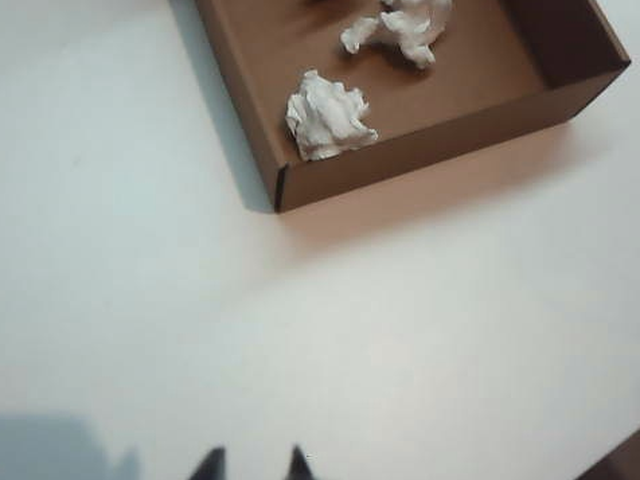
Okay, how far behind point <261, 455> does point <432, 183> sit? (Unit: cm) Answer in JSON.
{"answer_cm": 5.6}
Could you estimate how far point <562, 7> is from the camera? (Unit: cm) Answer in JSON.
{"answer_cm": 36.1}
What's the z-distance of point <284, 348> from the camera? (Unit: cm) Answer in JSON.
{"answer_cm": 32.6}
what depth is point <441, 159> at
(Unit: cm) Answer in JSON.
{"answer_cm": 36.5}
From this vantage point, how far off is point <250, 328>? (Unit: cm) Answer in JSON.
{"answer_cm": 32.7}
